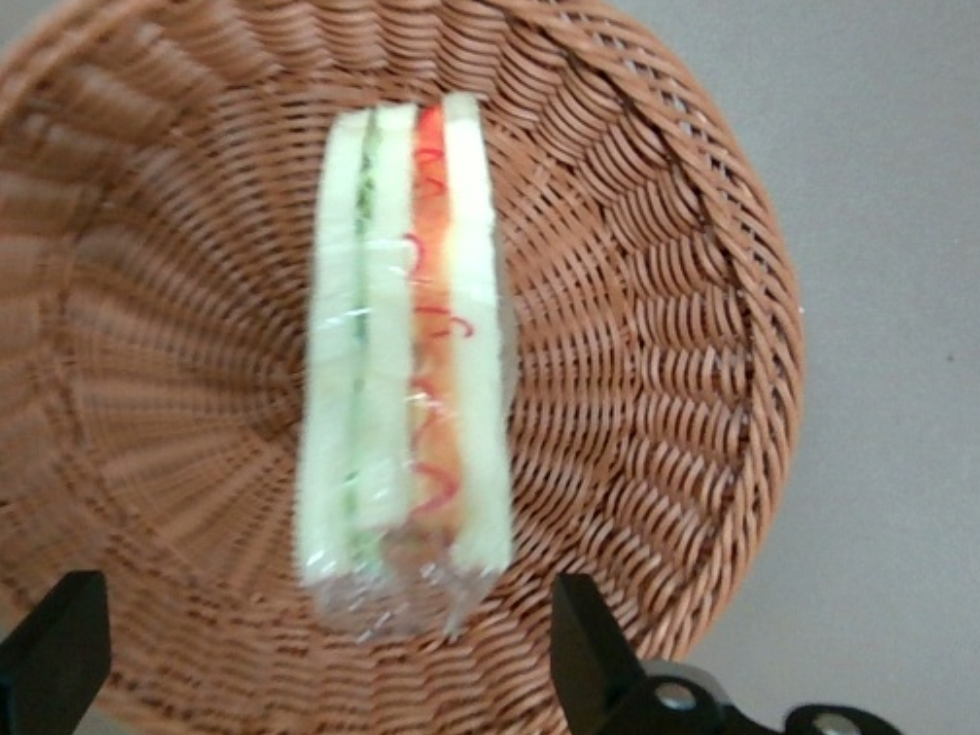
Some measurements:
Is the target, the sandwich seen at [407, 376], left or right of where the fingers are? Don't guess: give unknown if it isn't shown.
right
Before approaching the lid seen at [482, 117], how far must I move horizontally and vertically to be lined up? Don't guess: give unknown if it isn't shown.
unknown
